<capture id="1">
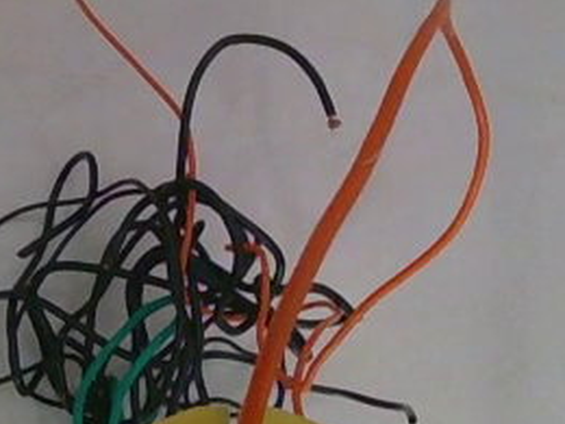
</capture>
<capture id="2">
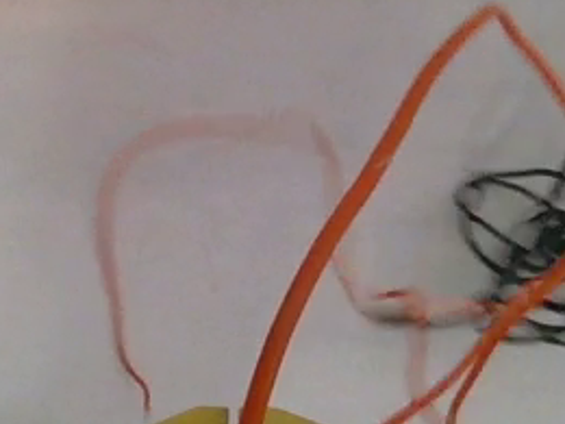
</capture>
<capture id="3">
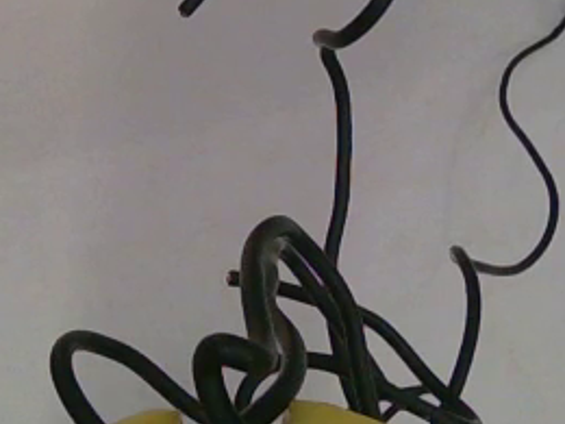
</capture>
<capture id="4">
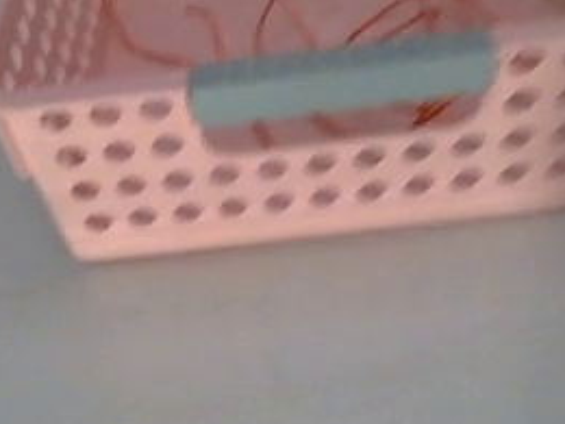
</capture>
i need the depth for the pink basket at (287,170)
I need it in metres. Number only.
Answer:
0.257
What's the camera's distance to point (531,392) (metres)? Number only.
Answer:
0.244
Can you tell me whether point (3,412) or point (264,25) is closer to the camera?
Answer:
point (3,412)
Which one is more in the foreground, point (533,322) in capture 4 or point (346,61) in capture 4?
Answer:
point (346,61) in capture 4
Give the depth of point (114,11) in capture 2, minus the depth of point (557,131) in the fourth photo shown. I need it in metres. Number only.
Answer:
0.076
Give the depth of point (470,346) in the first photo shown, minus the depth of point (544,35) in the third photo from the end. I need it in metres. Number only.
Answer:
-0.053
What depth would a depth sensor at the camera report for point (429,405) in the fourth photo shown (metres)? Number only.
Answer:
0.245
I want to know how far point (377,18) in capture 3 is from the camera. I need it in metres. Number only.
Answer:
0.319
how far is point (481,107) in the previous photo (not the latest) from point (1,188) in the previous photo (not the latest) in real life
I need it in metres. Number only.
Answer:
0.177
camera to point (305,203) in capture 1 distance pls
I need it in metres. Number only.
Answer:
0.322
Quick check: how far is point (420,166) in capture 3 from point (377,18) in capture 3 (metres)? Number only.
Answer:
0.058
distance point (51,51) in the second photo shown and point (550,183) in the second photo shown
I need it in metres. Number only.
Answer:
0.214
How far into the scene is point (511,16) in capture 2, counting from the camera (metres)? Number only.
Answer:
0.388
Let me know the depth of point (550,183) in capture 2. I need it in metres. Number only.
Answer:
0.370
